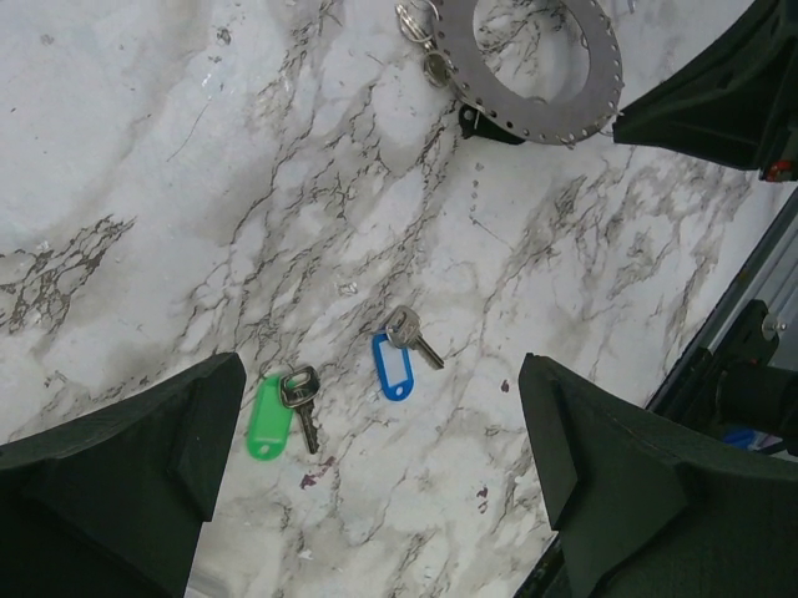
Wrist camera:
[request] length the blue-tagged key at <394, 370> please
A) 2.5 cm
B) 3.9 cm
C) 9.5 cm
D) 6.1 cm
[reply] B
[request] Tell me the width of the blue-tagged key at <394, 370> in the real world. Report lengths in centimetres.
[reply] 2.1 cm
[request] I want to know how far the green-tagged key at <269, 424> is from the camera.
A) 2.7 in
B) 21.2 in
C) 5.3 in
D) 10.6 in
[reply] D
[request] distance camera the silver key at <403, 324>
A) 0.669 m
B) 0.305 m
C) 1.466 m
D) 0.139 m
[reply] B
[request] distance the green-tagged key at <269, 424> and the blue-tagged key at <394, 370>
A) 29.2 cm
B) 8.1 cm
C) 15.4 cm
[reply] B
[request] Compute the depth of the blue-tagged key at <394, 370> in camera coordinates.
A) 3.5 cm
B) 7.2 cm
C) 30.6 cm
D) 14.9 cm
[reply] C
